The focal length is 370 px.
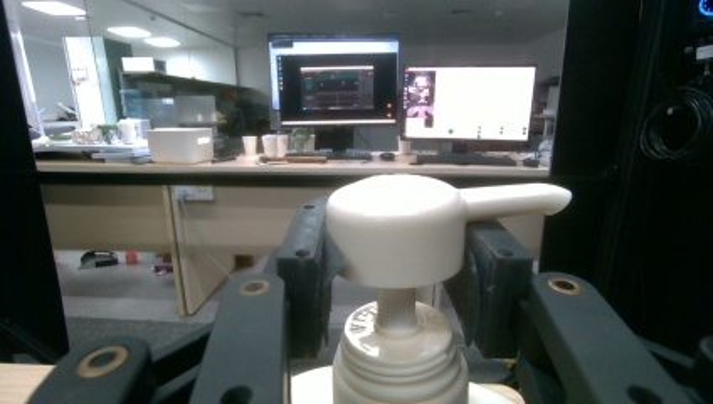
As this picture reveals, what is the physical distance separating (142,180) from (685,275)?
5.058ft

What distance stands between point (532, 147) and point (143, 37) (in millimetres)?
4613

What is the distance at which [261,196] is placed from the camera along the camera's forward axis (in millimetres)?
1602

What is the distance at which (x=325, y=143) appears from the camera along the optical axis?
204.6 cm

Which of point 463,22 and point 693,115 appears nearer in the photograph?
point 693,115

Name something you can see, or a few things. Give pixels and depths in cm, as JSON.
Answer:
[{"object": "ribbed collar", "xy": [401, 357], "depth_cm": 8.7}]

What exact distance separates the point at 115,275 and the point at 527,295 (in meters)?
2.596

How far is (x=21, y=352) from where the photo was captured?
1.235 m

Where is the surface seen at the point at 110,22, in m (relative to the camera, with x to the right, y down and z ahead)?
(-2.906, -2.120, 4.285)

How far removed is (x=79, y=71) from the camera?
4.168 m

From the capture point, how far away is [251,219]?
1.633 m

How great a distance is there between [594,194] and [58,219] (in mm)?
2182

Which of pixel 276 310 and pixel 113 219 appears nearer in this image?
pixel 276 310

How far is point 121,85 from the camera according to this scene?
4416mm

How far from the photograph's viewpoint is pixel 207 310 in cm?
180.4

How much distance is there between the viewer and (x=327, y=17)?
3981mm

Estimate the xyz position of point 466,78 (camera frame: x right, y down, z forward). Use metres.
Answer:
(0.519, -0.580, 1.710)
